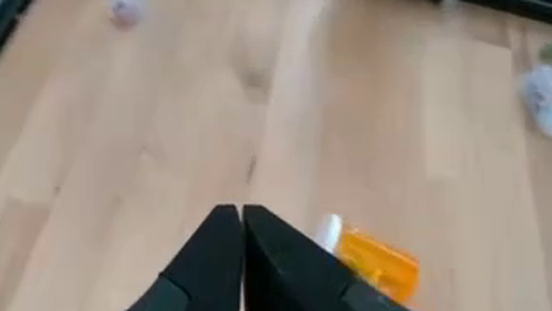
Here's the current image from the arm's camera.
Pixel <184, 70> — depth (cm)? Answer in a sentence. Pixel <184, 70> appears at a camera distance of 48.9 centimeters.
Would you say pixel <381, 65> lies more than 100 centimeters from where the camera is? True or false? False
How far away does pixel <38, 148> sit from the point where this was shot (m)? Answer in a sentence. The camera is separated from pixel <38, 148> by 0.409 meters.
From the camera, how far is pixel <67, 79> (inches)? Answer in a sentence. Relative to the camera, pixel <67, 79> sits at a depth of 17.7 inches.
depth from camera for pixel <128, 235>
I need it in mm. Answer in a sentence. Looking through the camera, pixel <128, 235> is about 391 millimeters away.
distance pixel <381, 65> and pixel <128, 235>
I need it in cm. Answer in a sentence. The distance of pixel <381, 65> from pixel <128, 235> is about 30.0 centimeters.
